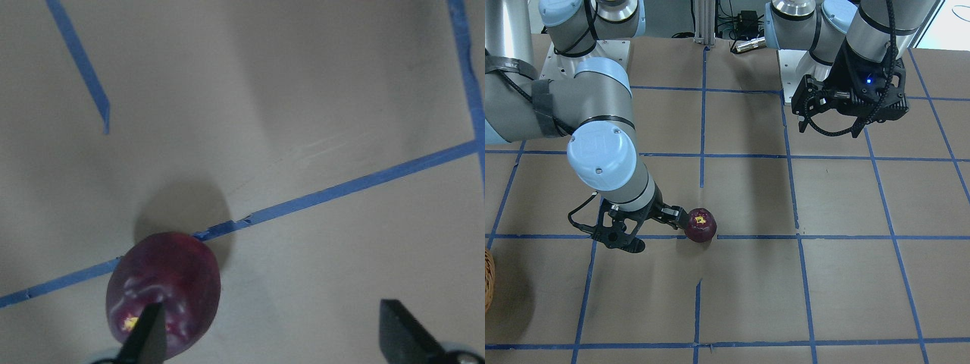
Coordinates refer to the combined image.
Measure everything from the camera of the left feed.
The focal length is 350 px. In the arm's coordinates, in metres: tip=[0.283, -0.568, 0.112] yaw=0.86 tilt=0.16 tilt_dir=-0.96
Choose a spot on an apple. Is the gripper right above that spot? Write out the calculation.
Apple: pixel (165, 292)
Spot straight below the gripper: (265, 218)
Offset right in the picture ≈ -0.061 m
Offset up in the picture ≈ -0.021 m
Picture right, in the arm's axes = (cos(yaw), sin(yaw)) = (cos(0.86), sin(0.86)) = (0.652, 0.758)
Picture up, in the arm's axes = (-sin(yaw), cos(yaw)) = (-0.758, 0.652)
Move = offset right × picture right + offset up × picture up = -0.061 × (0.652, 0.758) + (-0.021) × (-0.758, 0.652) = (-0.024, -0.060) m
New position = tip + move = (0.283, -0.568) + (-0.024, -0.060) = (0.259, -0.628) m
Length of the move = √((-0.024)² + (-0.060)²) = 0.065 m
Lined up (within 0.02 m)? 0.065 ≥ 0.02, so no
